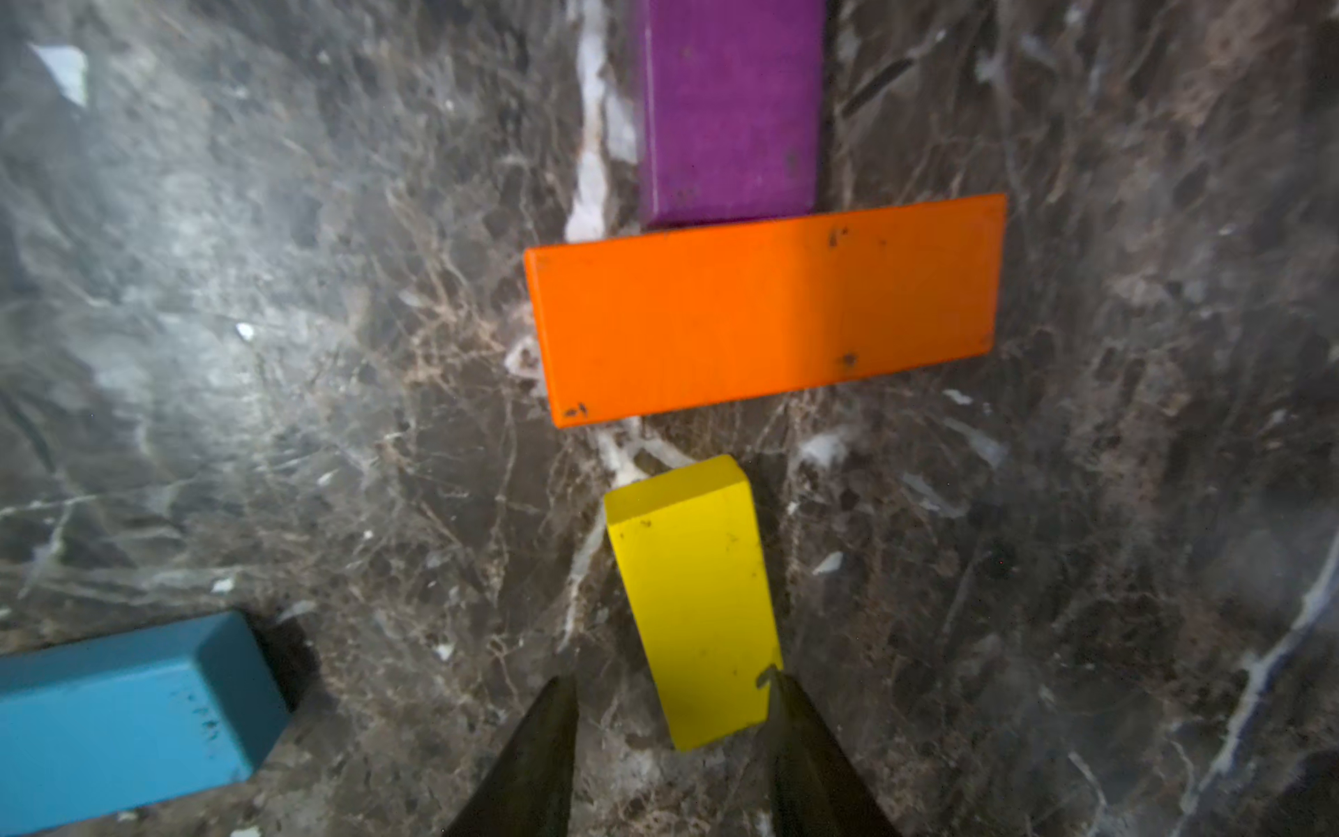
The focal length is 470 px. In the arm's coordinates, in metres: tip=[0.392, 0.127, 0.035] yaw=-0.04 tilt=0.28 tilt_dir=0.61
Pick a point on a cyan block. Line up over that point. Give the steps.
Cyan block: at (146, 716)
Where the gripper would land: (658, 668)
Gap right in the image ≈ -0.095 m
Gap up in the image ≈ 0.004 m
Image right, in the arm's axes = (cos(yaw), sin(yaw)) = (cos(-0.04), sin(-0.04)) = (0.999, -0.040)
Image up, in the arm's axes = (-sin(yaw), cos(yaw)) = (0.040, 0.999)
Move = gap right * image right + gap up * image up = -0.095 * (0.999, -0.040) + 0.004 * (0.040, 0.999) = (-0.095, 0.008) m
Goal = tip + move = (0.392, 0.127) + (-0.095, 0.008) = (0.297, 0.135) m
Length of the move = sqrt((-0.095)^2 + 0.008^2) = 0.095 m
Lined up to begin with (within 0.02 m)? 0.095 >= 0.02, so no
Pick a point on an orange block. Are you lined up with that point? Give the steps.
Orange block: at (685, 318)
Where the gripper would land: (658, 668)
Gap right in the image ≈ 0.004 m
Gap up in the image ≈ 0.069 m
Image right, in the arm's axes = (cos(yaw), sin(yaw)) = (cos(-0.04), sin(-0.04)) = (0.999, -0.040)
Image up, in the arm's axes = (-sin(yaw), cos(yaw)) = (0.040, 0.999)
Move = gap right * image right + gap up * image up = 0.004 * (0.999, -0.040) + 0.069 * (0.040, 0.999) = (0.007, 0.069) m
Goal = tip + move = (0.392, 0.127) + (0.007, 0.069) = (0.399, 0.196) m
Length of the move = sqrt(0.007^2 + 0.069^2) = 0.069 m
Lined up (within 0.02 m)? 0.069 >= 0.02, so no
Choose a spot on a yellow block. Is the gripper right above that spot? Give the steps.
Yellow block: at (685, 542)
Where the gripper would land: (658, 668)
Gap right in the image ≈ 0.006 m
Gap up in the image ≈ 0.028 m
Image right, in the arm's axes = (cos(yaw), sin(yaw)) = (cos(-0.04), sin(-0.04)) = (0.999, -0.040)
Image up, in the arm's axes = (-sin(yaw), cos(yaw)) = (0.040, 0.999)
Move = gap right * image right + gap up * image up = 0.006 * (0.999, -0.040) + 0.028 * (0.040, 0.999) = (0.007, 0.028) m
Goal = tip + move = (0.392, 0.127) + (0.007, 0.028) = (0.399, 0.155) m
Length of the move = sqrt(0.007^2 + 0.028^2) = 0.029 m
Lined up (within 0.02 m)? 0.029 >= 0.02, so no
